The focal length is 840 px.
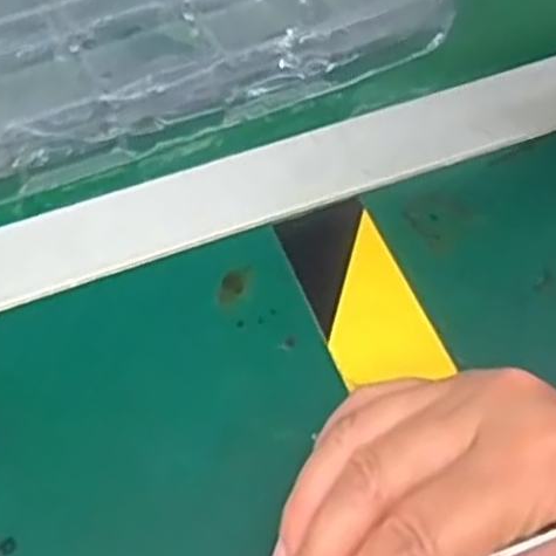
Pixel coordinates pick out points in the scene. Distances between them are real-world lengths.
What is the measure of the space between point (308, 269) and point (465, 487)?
14.6 cm

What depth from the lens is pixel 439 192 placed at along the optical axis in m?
0.356

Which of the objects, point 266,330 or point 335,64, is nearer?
point 266,330

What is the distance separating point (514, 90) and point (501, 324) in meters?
0.129

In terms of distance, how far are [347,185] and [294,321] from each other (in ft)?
0.225

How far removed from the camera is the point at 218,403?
12.09 inches

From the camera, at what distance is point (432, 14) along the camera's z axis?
40.9cm

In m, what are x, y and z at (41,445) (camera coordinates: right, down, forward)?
(-0.082, 0.057, 0.297)

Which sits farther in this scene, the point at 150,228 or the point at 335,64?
the point at 335,64

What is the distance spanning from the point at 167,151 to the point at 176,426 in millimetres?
136

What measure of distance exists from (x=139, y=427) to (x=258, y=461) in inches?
1.71

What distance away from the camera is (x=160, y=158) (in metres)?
0.384

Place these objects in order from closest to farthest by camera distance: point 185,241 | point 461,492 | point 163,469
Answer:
point 461,492, point 163,469, point 185,241

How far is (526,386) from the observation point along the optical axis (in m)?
0.219

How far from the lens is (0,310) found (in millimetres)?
328

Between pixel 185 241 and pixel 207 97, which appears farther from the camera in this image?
pixel 207 97

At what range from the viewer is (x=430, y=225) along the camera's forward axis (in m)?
0.347

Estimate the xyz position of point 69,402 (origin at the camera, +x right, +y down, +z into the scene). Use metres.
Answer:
(-0.075, 0.044, 0.306)

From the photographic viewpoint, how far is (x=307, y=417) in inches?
11.91

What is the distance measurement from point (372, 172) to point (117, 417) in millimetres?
148

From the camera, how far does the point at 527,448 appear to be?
0.204 meters

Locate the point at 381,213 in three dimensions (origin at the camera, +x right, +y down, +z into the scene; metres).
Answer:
(0.043, -0.027, 0.350)

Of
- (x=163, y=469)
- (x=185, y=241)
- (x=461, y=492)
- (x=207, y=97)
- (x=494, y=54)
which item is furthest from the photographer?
(x=494, y=54)
